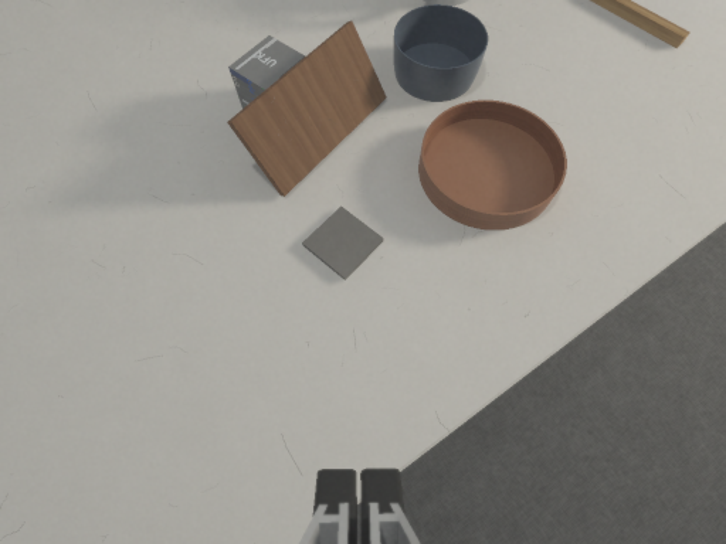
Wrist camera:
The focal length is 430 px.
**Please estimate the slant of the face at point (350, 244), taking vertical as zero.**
about 90 degrees

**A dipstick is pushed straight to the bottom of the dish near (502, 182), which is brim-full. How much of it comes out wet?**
about 2 centimeters

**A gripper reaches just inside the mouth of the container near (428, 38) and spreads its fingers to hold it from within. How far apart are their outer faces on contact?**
about 9 centimeters

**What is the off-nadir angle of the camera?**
about 24 degrees

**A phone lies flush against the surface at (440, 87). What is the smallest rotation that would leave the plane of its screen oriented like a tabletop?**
about 85 degrees

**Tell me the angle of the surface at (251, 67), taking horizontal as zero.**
about 0 degrees

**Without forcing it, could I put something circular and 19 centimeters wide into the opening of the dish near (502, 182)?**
no

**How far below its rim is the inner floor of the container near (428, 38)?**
about 4 centimeters

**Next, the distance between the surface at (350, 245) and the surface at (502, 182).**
about 15 centimeters

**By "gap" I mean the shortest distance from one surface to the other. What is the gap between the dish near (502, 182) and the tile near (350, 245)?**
about 6 centimeters

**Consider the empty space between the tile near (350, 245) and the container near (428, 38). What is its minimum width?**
about 14 centimeters

